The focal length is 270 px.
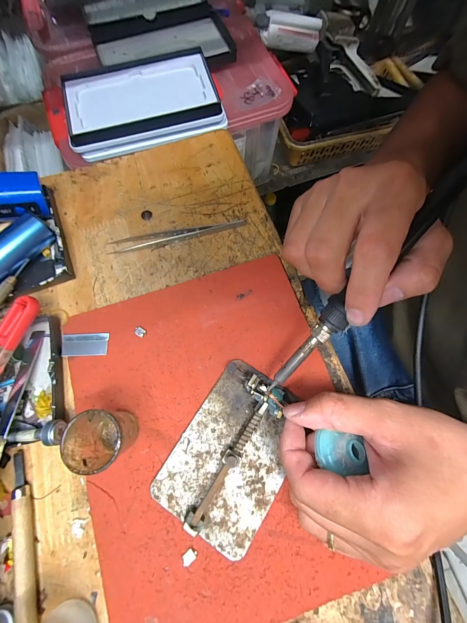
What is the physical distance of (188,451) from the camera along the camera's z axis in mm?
204

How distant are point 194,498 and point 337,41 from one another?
627 mm

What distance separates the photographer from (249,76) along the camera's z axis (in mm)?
371

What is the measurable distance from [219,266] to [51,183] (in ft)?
0.66

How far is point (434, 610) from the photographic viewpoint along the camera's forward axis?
181mm

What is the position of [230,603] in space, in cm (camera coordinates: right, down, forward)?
(-0.2, 19.5, 18.0)

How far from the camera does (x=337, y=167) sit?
511mm

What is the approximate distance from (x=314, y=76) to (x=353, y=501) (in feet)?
1.97

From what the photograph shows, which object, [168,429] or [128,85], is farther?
[128,85]

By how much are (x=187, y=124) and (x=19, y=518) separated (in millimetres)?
395

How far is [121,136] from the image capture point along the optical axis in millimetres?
305

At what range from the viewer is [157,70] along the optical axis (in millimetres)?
326

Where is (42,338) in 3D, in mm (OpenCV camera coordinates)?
(-164, 23, 231)

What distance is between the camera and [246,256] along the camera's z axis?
26.2 cm

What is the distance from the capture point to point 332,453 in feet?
0.54

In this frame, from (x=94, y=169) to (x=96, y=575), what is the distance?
35.4 centimetres

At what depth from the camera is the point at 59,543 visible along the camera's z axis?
0.630ft

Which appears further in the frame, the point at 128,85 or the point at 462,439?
the point at 128,85

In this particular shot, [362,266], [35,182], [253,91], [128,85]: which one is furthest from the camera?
[253,91]

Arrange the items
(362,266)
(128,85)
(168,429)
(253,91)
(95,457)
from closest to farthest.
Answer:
1. (362,266)
2. (95,457)
3. (168,429)
4. (128,85)
5. (253,91)

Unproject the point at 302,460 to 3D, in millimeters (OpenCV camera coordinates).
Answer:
(42, 90, 163)

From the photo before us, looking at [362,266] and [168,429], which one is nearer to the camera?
[362,266]

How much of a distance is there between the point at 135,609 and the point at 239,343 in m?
0.19
